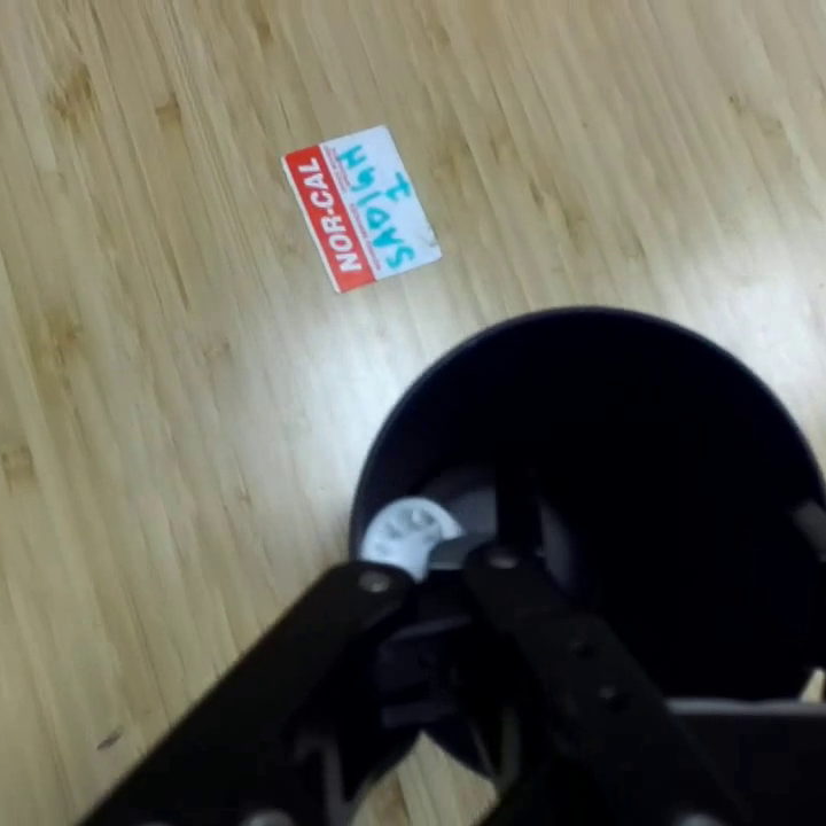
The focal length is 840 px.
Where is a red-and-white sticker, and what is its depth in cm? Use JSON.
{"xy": [371, 227], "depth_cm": 27.6}
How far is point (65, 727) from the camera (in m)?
0.235
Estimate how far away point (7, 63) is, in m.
0.265
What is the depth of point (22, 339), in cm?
25.1
